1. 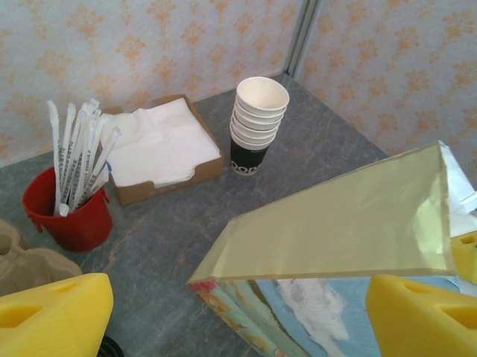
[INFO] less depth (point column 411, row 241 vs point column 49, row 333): point column 49, row 333
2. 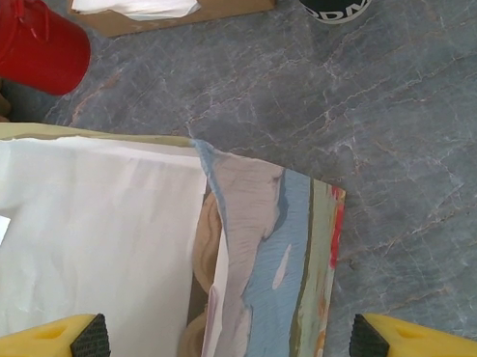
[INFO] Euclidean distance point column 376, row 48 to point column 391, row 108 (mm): 54
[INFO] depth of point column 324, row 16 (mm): 320
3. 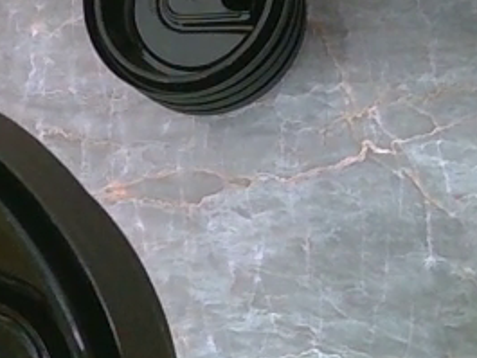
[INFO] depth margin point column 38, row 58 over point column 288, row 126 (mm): 52
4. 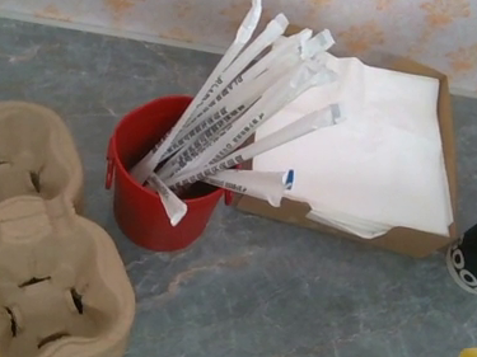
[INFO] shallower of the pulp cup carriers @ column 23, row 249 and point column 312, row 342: pulp cup carriers @ column 23, row 249
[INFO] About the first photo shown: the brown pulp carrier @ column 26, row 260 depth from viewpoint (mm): 366
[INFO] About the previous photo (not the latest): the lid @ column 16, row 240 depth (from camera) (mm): 76
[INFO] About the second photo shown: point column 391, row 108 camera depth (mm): 318
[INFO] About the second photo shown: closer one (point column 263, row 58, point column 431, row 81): point column 431, row 81
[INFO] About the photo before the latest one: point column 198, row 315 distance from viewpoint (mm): 331
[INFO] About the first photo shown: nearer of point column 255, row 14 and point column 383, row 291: point column 383, row 291
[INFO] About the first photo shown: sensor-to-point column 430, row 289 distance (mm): 78
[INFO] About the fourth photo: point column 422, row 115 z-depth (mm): 561
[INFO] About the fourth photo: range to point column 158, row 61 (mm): 559
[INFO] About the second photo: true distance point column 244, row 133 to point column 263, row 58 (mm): 74
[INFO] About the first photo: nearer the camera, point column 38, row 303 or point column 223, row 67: point column 38, row 303
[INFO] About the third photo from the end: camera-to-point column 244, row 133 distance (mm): 365
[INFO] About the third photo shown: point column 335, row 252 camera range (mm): 313
